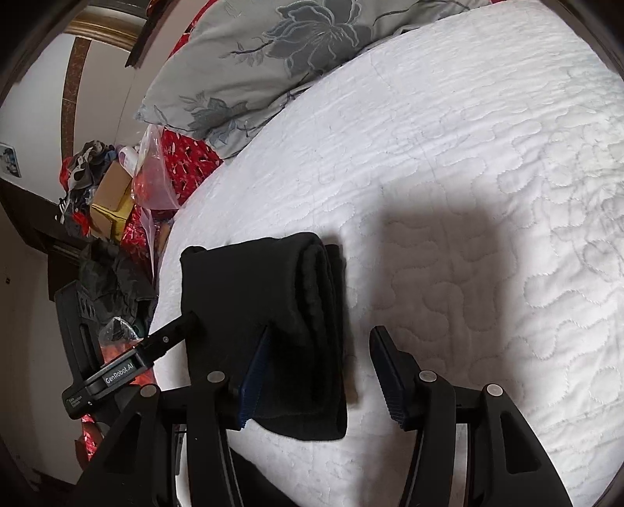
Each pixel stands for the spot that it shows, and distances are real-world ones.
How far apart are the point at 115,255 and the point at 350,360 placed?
965mm

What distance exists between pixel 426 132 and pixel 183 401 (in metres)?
0.19

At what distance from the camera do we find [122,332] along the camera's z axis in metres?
0.52

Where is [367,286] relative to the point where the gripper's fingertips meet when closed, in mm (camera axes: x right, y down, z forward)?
(28, -24, 11)

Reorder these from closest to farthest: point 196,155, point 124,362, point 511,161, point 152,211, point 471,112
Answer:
point 511,161
point 471,112
point 124,362
point 196,155
point 152,211

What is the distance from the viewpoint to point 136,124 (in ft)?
2.08

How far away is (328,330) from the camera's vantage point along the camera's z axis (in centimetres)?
13.6

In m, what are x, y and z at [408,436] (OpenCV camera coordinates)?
(0.047, 0.087, 0.094)

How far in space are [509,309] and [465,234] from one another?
45 millimetres

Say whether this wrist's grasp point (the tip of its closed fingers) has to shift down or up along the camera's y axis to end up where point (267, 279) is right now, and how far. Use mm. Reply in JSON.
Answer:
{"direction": "up", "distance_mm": 28}

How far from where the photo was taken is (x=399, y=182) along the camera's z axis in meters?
0.14

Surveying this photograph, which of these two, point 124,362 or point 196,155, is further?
point 196,155

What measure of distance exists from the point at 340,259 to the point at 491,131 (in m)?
0.13

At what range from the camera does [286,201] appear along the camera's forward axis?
0.22 meters

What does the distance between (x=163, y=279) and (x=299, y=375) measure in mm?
596

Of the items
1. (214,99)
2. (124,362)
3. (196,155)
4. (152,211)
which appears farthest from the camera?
(152,211)

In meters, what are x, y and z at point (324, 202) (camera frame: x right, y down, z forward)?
(0.005, -0.049, 0.183)

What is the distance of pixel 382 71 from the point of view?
0.602ft

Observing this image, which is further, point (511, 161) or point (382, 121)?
point (382, 121)

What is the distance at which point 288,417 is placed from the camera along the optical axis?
13.9 cm

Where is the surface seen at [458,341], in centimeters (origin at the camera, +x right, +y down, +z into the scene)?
(6.7, 3.6, 9.7)

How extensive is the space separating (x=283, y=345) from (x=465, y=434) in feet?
0.36

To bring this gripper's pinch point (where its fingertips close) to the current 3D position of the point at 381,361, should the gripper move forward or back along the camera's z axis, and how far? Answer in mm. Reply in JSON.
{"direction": "back", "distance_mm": 36}

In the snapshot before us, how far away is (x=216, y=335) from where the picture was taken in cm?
17.5

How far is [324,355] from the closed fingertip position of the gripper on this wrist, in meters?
0.01

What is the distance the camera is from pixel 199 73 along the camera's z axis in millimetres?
267
